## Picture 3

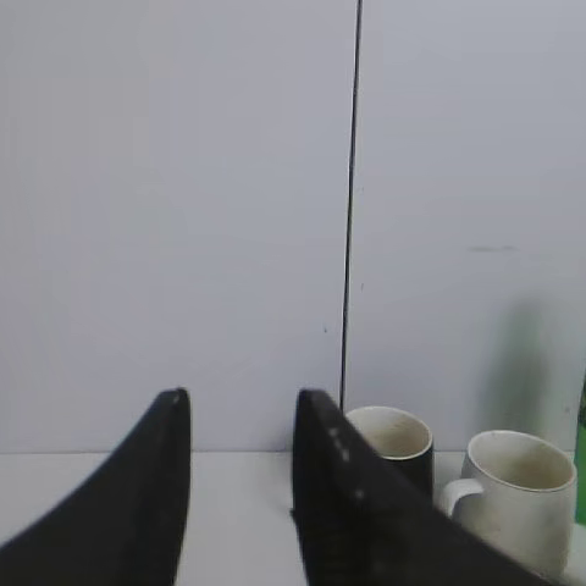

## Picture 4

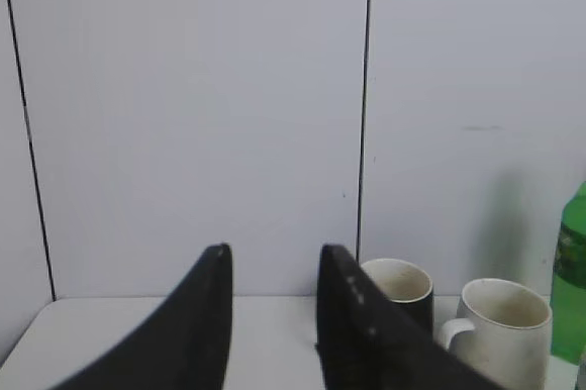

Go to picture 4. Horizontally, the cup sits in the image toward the right.
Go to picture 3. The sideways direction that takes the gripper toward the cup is right.
